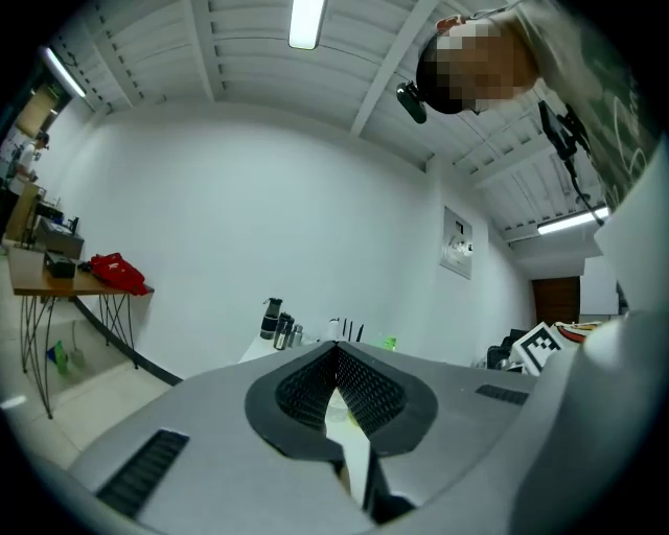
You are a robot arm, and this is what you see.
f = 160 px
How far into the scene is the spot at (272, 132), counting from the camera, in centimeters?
114.2
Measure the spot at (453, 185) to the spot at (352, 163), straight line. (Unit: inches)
43.6
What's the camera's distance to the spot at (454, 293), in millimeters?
1170
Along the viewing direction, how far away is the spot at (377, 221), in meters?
1.279
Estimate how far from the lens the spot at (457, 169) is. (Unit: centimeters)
143.0
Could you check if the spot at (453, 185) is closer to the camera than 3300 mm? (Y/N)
Y
